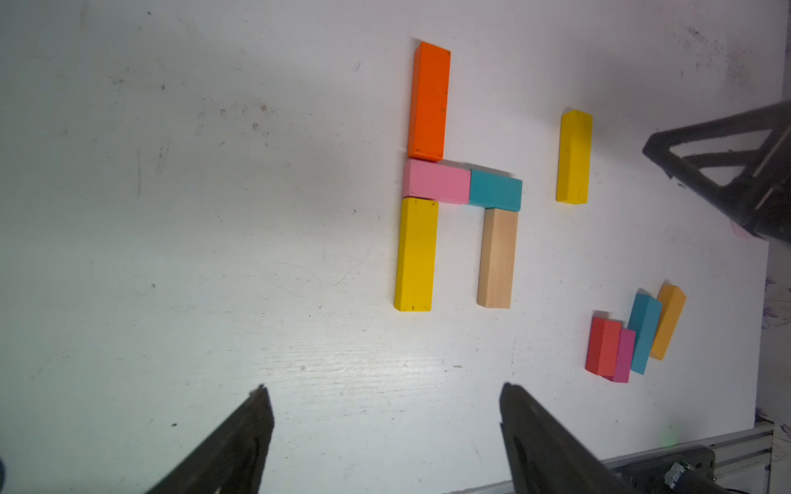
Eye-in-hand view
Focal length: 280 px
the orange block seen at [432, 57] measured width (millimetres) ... 31
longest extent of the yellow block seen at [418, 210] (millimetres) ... 89
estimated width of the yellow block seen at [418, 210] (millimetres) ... 31
